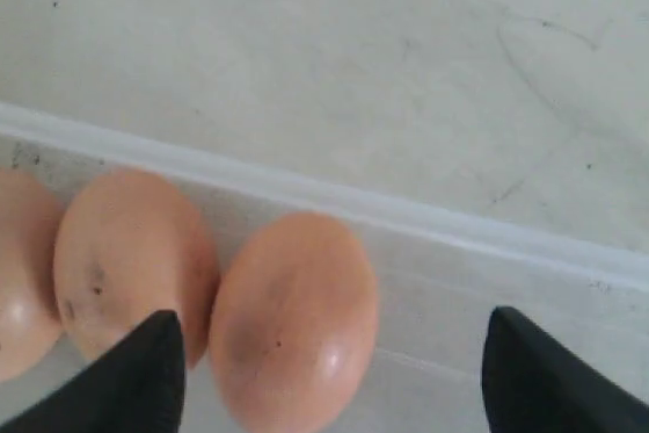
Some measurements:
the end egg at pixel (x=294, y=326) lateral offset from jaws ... Left by 0.3 inches
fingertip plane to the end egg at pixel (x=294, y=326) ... 0.4 inches
